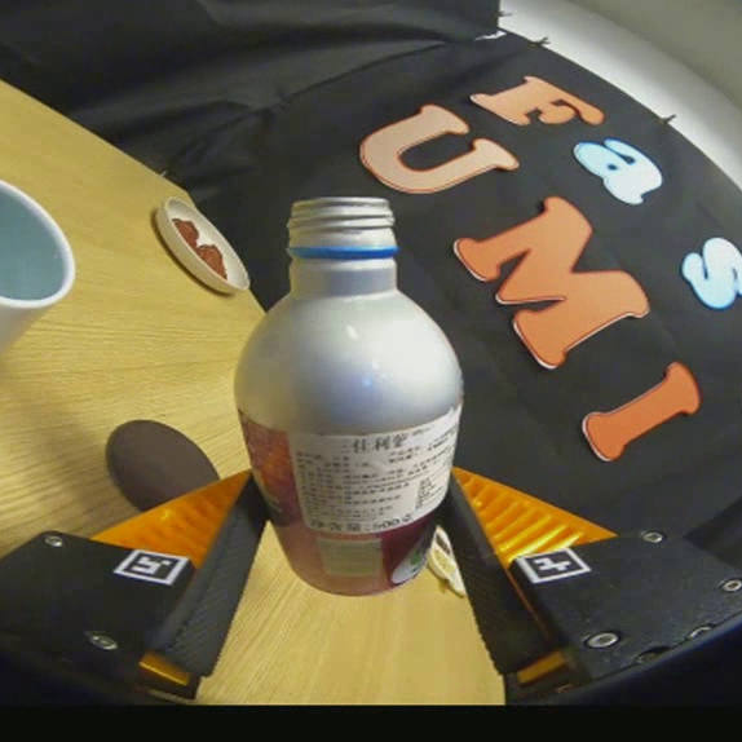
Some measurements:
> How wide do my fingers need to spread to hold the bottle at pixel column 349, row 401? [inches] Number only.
2.4
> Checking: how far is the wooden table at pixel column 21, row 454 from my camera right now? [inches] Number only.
6.2
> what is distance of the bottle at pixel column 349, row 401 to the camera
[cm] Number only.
9.6
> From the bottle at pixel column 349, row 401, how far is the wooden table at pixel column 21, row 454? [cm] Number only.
18.2
